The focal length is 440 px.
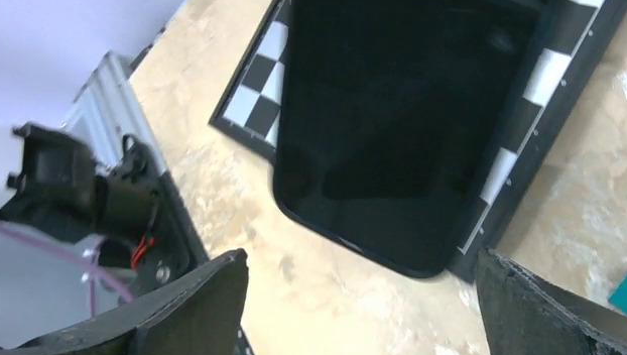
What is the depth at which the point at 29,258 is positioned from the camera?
2.115 ft

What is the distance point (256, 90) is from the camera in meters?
0.436

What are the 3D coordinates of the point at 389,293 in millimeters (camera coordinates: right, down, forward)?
(57, 86, 315)

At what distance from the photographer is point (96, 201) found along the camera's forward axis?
44.0cm

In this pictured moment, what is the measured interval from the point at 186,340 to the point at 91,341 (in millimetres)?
28

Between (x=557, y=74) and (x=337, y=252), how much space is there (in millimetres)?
205

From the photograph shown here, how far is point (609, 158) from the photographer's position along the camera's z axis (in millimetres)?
252

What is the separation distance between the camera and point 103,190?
44.9 cm

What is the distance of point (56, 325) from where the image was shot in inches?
21.87

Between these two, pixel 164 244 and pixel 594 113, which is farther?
pixel 164 244

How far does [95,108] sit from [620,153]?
64.4 centimetres

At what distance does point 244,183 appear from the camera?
0.441 meters

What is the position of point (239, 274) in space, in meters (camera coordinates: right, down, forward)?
(-0.023, 0.031, 0.140)

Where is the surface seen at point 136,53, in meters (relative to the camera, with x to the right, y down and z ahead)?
(-0.259, -0.182, 0.693)

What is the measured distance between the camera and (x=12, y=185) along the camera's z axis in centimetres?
38.5

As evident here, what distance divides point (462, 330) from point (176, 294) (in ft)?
0.751

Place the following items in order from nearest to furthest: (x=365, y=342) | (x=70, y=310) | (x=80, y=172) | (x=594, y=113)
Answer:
(x=594, y=113), (x=365, y=342), (x=80, y=172), (x=70, y=310)

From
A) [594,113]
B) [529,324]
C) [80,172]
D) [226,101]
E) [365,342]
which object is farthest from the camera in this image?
[226,101]

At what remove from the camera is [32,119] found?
69.1 centimetres

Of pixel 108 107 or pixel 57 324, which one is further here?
pixel 108 107

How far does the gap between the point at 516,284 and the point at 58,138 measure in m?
0.422

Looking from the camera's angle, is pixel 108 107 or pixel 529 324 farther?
pixel 108 107

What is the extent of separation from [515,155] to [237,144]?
28.4 centimetres
